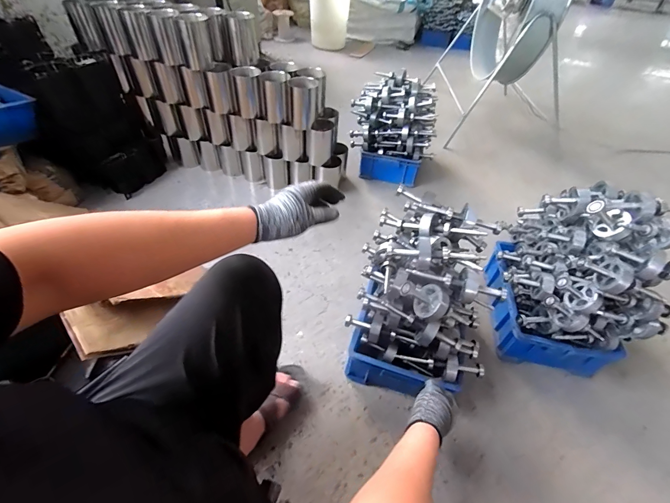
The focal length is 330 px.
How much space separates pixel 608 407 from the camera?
94.2cm

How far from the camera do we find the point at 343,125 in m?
2.126

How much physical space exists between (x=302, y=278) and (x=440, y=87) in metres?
1.940

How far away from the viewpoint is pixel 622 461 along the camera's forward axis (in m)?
0.850

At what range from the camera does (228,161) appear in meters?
1.563

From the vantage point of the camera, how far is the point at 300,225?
0.501m

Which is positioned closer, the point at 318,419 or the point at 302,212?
the point at 302,212

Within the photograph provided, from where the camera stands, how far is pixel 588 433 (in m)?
0.891

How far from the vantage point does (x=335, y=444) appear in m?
0.830

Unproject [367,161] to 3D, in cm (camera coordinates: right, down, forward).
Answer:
(15.8, -44.3, 162.0)

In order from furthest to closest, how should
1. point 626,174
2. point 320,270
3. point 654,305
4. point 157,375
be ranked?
point 626,174 > point 320,270 > point 654,305 > point 157,375

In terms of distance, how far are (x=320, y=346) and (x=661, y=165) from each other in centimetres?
235.7

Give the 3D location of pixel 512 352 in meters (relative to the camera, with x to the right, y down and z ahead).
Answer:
(0.540, 0.307, 1.004)

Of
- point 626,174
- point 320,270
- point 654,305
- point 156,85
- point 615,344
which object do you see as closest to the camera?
point 654,305

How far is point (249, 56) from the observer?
141.6 cm

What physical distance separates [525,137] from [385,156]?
1.060m

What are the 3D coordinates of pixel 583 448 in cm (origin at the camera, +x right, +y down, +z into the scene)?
(65.1, 51.5, 86.6)

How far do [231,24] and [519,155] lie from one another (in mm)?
1624

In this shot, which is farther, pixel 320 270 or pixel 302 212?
pixel 320 270

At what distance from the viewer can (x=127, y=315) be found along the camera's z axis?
30.64 inches

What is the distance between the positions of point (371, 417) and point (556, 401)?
53.7cm

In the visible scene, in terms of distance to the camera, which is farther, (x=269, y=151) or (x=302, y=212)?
(x=269, y=151)

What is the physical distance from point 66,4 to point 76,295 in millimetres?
1522
